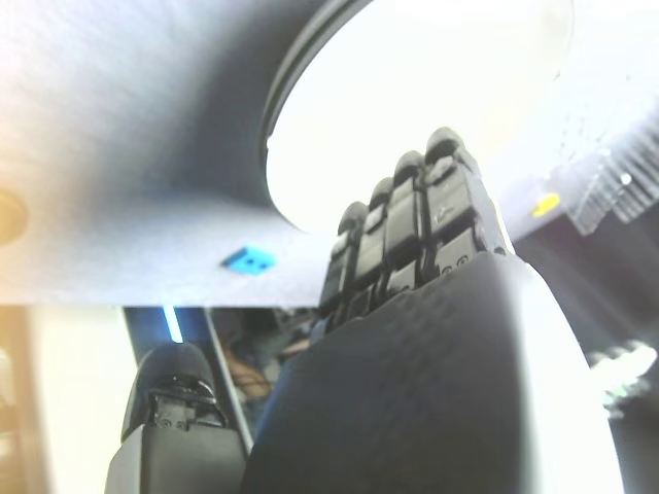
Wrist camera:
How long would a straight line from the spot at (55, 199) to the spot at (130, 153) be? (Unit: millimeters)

44mm.

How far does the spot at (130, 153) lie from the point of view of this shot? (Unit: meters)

0.163m.

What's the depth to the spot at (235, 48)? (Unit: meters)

0.144m.

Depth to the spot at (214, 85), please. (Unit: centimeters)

15.4cm.

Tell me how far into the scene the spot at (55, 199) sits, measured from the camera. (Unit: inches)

6.4in.

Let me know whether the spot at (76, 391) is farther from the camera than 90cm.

No.

